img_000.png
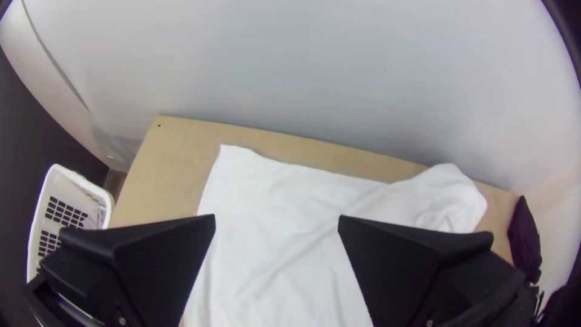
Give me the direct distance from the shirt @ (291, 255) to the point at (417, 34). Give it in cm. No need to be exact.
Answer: 37 centimeters.
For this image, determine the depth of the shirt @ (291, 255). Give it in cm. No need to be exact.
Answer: 30 centimeters.
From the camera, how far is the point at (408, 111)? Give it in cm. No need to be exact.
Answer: 31 centimeters.
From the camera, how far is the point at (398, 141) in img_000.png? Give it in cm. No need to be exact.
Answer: 37 centimeters.
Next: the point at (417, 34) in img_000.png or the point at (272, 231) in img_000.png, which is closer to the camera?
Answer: The point at (417, 34) in img_000.png.
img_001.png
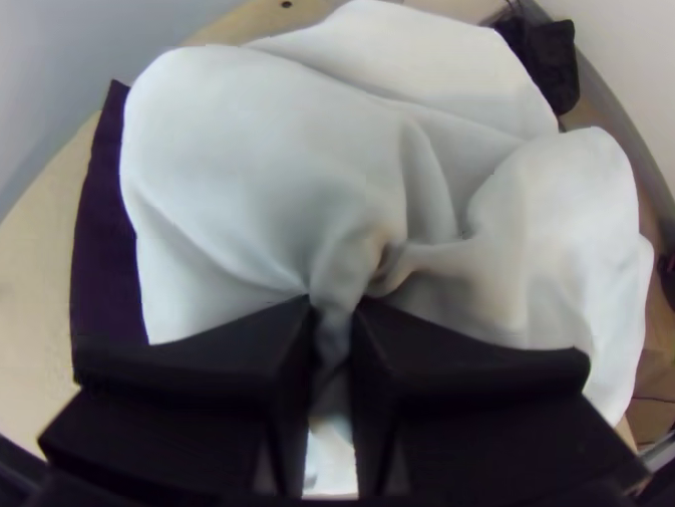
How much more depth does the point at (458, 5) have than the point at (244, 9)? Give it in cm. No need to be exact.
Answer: 48 centimeters.
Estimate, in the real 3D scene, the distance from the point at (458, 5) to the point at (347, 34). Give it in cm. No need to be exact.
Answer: 79 centimeters.
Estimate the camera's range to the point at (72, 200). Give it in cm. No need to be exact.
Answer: 16 centimeters.
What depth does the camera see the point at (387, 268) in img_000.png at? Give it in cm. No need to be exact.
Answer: 6 centimeters.
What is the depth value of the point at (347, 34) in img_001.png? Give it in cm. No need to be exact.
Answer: 12 centimeters.
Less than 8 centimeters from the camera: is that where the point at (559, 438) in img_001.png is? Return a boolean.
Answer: True
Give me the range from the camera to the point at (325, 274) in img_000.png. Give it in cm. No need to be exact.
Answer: 28 centimeters.
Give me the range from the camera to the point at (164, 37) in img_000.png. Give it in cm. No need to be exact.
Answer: 26 centimeters.
